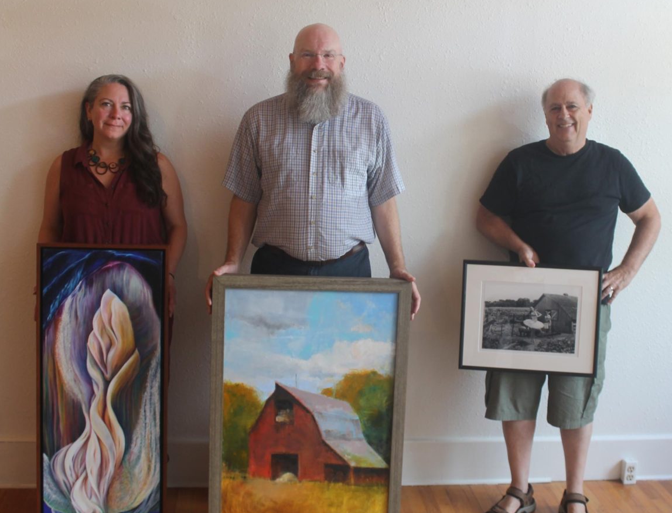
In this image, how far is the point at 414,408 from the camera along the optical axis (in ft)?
8.85

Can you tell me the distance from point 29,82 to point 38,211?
50cm

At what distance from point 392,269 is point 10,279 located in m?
1.54

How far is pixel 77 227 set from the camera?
2222 mm

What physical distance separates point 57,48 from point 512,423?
2317 mm

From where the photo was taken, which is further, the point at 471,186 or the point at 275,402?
the point at 471,186

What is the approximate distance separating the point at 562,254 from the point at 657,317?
0.73 meters

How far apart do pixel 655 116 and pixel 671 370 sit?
44.8 inches

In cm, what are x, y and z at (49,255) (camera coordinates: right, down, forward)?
(-95, 0, 203)

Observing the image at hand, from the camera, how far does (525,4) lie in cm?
248

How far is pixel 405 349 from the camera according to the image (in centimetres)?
198

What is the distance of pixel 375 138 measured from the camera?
2.20 meters

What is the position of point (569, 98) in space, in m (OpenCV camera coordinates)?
(0.88, -0.60, 2.31)

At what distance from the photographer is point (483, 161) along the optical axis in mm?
2571

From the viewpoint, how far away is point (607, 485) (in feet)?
9.05

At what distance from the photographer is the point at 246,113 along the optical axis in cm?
224

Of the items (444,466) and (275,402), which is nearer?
(275,402)

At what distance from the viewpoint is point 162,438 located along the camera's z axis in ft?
6.98

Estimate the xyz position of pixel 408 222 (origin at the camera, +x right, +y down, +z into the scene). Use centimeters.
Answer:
(31, -14, 258)

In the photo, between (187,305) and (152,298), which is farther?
(187,305)

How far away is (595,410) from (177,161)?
2.04 metres
